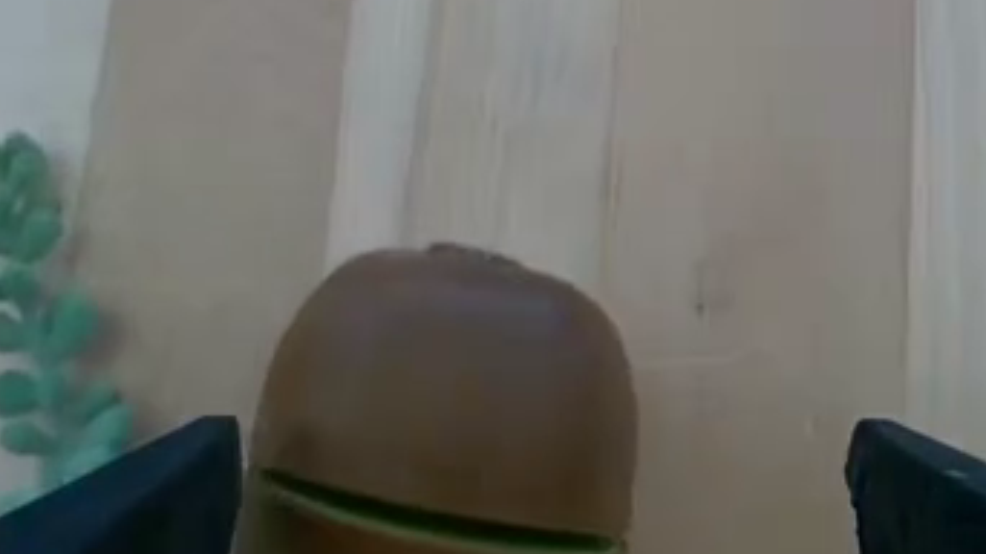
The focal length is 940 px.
The brown round fruit at <433, 503> lies to the gripper's left.
The camera depth at the brown round fruit at <433, 503> is 107 millimeters.
